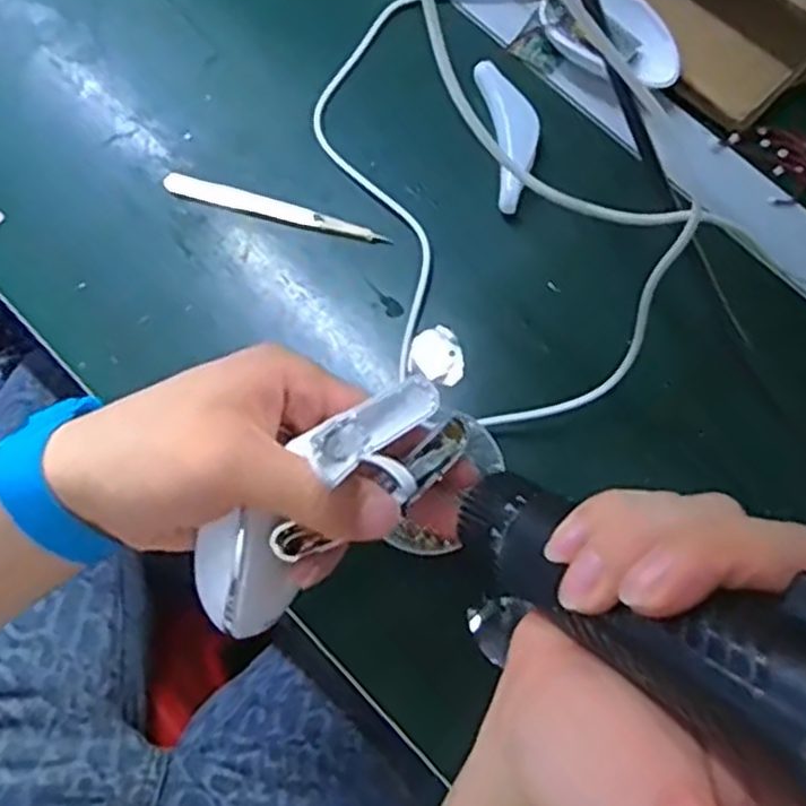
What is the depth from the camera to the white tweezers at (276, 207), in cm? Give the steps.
Opposite edges: (162, 181), (386, 237)
True size across the view ~ 12.7 cm
Size in the image = sqrt((386 - 162)**2 + (237 - 181)**2) = 231 px
Focal length ~ 810 px
Distance from the camera = focal length * true size / size in the image = 810 * 12.7 / 231 = 44.5 cm
